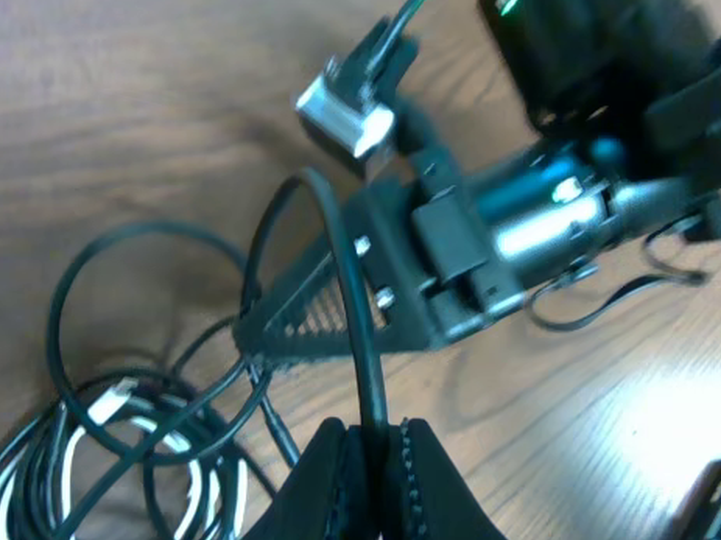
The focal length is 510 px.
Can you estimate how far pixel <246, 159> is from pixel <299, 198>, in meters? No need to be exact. 0.04 meters.
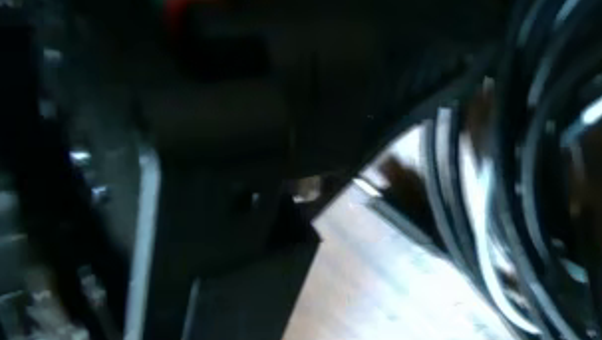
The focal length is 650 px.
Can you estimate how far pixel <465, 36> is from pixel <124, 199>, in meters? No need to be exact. 0.08 meters.
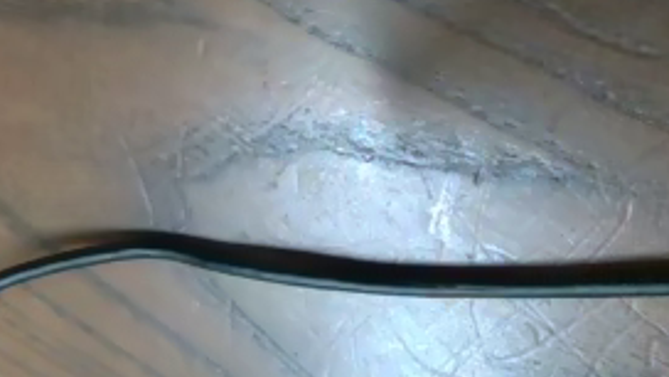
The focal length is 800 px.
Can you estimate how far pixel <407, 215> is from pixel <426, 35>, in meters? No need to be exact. 0.03 meters.
